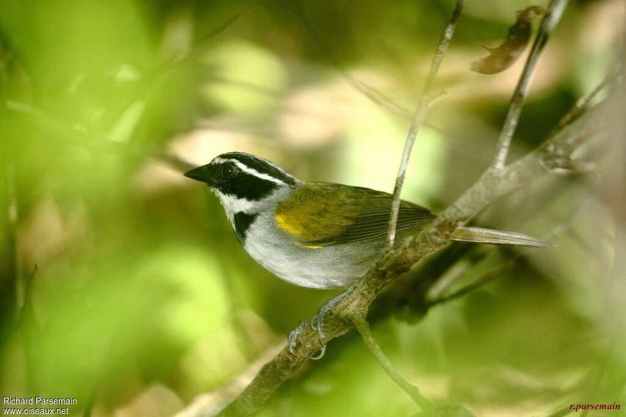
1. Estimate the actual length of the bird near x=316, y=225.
Around 14.7 centimeters.
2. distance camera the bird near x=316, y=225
Around 33.7 centimeters.
